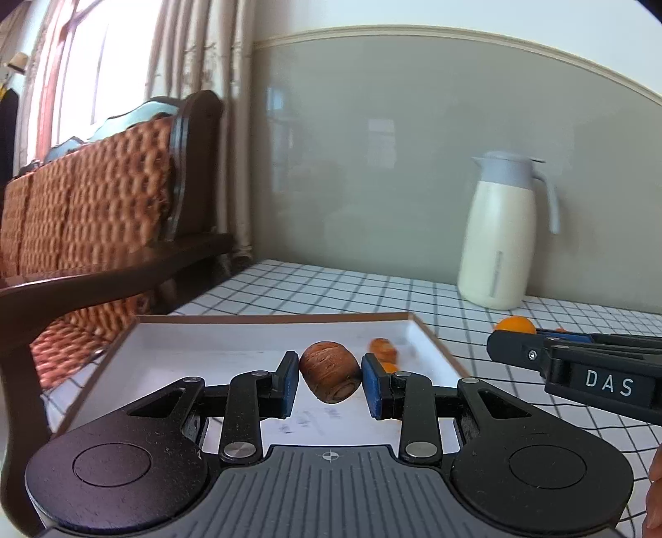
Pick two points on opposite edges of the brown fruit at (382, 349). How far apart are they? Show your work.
Real size ≈ 3.5 cm
Opposite edges: (372, 340), (396, 361)
Apparent size = sqrt((396 - 372)^2 + (361 - 340)^2) = 32 px
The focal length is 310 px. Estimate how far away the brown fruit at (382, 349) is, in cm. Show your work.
Distance = focal length * real size / apparent size = 310 * 3.5 / 32 = 33.9 cm
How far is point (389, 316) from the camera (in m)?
0.356
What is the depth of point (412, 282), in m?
0.601
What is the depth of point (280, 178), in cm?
67.4
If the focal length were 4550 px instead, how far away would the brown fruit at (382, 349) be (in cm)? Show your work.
Distance = focal length * real size / apparent size = 4550 * 3.5 / 32 = 497.7 cm
